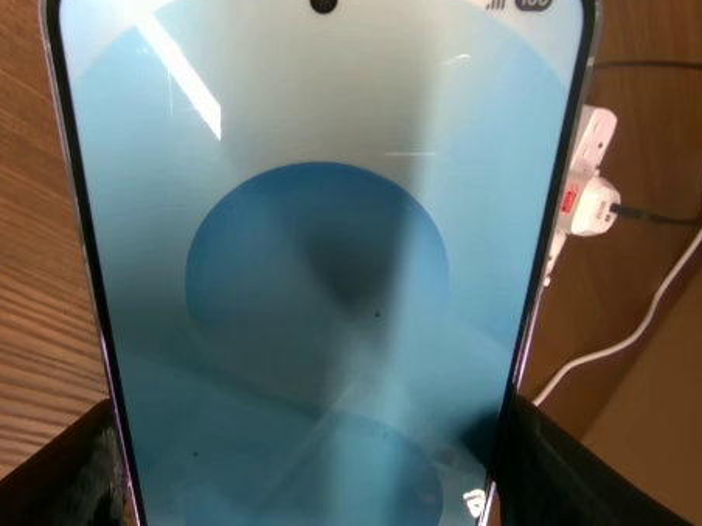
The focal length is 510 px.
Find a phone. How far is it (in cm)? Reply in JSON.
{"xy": [319, 114], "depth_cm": 6.9}
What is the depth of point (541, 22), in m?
0.065
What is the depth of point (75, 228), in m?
0.238
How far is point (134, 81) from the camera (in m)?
0.067
